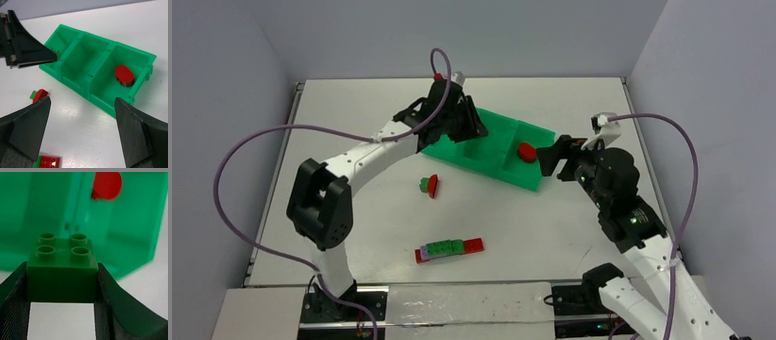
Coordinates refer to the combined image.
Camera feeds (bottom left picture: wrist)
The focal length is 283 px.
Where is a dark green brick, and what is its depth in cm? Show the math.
Position in the image: (62, 266)
Edge pixels: (27, 267), (97, 267)
Size in pixels = 97 − 27 = 70 px
True size ≈ 3.1 cm
Distance from the camera = focal length × true size / size in pixels = 283 × 3.1 / 70 = 12.5 cm
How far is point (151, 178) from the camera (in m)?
0.328
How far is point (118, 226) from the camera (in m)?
0.354
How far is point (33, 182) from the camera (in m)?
0.298
